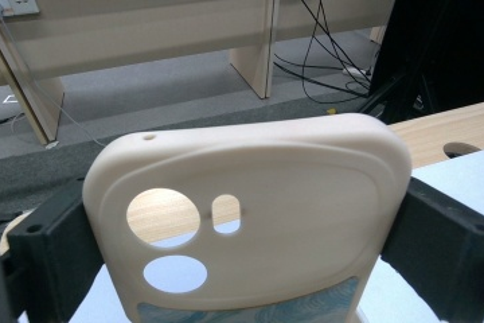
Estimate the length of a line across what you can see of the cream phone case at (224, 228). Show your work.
Actual span ≈ 8.3 cm
Edges: (97, 240), (395, 213)
Apparent span = √((395 - 97)² + (240 - 213)²) = 299 px
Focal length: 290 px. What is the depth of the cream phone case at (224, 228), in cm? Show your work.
Distance from the camera = focal length × actual span / apparent span = 290 × 8.3 / 299 = 8.1 cm
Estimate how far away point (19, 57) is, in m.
1.305
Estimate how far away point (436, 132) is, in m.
0.402
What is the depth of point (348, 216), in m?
0.079
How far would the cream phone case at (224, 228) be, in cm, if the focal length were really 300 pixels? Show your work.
Distance from the camera = focal length × actual span / apparent span = 300 × 8.3 / 299 = 8.3 cm
